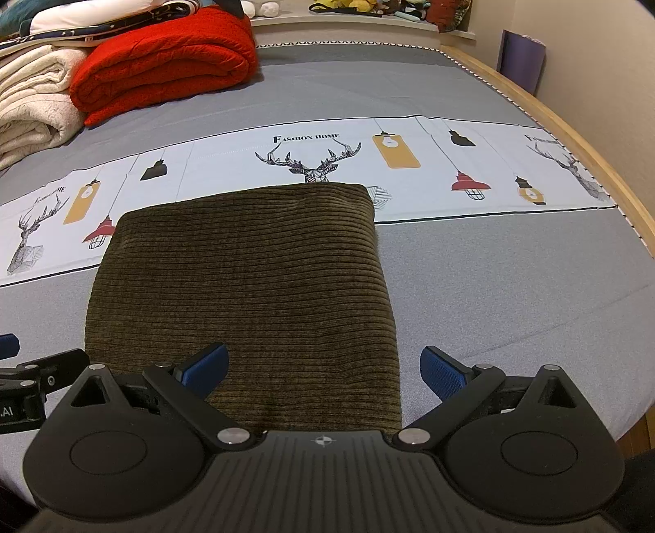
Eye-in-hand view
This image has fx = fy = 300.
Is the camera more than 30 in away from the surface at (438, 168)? No.
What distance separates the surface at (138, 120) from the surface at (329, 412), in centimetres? 89.8 cm.
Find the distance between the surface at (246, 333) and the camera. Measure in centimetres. 30.0 cm.
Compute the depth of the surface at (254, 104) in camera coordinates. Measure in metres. 0.691 m.
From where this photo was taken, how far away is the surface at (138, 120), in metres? 0.670 m.
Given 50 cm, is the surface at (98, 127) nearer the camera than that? No.
